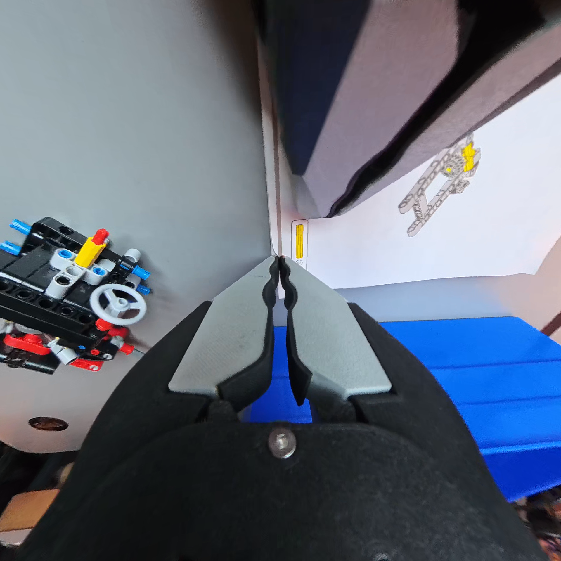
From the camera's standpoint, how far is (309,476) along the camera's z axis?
0.045 metres

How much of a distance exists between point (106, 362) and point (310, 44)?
0.824ft

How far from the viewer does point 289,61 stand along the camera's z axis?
0.037 meters

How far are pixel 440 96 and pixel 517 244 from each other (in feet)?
0.547

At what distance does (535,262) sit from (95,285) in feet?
0.962

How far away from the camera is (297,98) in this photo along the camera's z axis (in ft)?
0.144

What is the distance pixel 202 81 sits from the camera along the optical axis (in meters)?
0.100

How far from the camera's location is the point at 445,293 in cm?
19.3

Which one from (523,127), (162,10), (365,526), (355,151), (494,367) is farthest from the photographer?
(494,367)

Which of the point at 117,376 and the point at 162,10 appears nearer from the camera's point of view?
the point at 162,10

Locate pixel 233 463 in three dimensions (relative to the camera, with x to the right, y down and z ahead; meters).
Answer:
(-0.009, 0.036, 0.046)

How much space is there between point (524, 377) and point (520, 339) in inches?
1.94

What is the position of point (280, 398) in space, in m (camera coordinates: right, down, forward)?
(0.000, 0.069, 0.138)

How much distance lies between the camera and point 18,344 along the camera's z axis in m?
0.143

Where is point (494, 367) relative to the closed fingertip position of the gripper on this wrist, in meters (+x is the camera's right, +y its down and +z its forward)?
(0.153, 0.076, 0.015)

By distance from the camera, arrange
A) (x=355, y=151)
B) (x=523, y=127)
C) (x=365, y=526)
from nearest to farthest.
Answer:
1. (x=365, y=526)
2. (x=355, y=151)
3. (x=523, y=127)

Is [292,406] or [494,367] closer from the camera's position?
[292,406]

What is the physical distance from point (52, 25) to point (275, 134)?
0.289ft

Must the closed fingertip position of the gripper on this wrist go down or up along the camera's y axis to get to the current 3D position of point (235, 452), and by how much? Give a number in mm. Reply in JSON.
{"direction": "down", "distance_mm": 49}

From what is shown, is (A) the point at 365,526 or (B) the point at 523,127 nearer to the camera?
(A) the point at 365,526

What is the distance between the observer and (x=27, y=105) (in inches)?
3.86

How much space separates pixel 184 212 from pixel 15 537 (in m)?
0.416

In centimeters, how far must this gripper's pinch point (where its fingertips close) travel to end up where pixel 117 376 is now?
19.3

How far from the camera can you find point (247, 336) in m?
0.080

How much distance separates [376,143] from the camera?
0.212 ft

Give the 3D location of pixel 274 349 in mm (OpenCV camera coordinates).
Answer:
(-4, 50, 170)

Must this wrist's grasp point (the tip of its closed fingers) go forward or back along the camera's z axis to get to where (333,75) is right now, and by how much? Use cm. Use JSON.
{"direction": "back", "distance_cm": 11.1}
